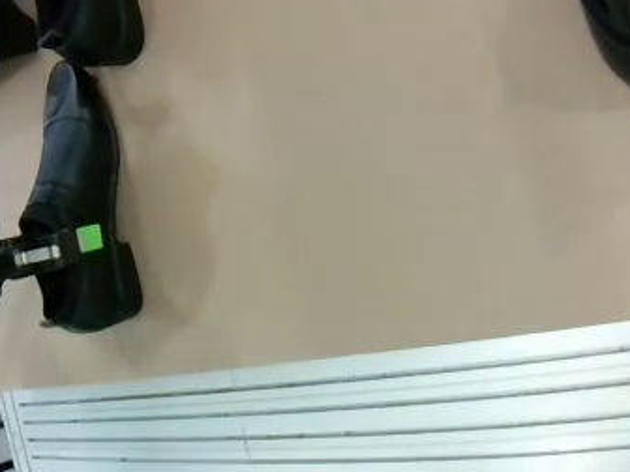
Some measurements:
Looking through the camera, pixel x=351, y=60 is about 522 mm away.
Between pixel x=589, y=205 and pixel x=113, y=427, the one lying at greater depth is pixel x=113, y=427.
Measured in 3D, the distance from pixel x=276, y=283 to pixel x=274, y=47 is 199 mm.
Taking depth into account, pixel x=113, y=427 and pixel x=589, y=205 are 724 mm apart.
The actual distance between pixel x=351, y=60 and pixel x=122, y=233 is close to 294 mm.
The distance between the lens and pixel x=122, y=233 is 662 mm.
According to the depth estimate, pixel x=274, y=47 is 556 mm from the camera.
